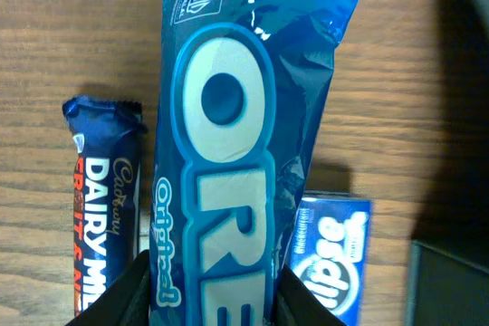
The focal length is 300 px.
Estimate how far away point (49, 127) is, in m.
0.14
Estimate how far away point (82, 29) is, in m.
0.14
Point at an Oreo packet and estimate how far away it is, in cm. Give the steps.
Pixel: (247, 69)
Endpoints: (155, 156), (309, 165)
Size in the image = √((309 - 155)² + (165 - 156)²) = 154 px
Actual size ≈ 3.6 cm
Distance = focal length × actual size / size in the image = 300 × 3.6 / 154 = 7.0 cm
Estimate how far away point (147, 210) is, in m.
0.15
